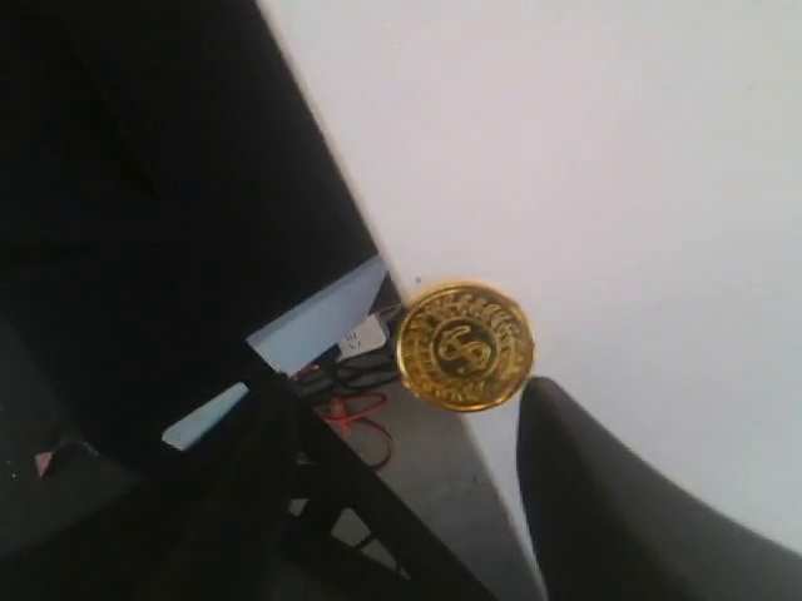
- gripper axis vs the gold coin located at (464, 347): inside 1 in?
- yes
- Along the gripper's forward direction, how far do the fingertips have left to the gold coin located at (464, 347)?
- Roughly 0.032 m ahead of the tips.
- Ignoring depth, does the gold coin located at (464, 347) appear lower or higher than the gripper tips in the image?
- The gold coin located at (464, 347) is higher in the image.
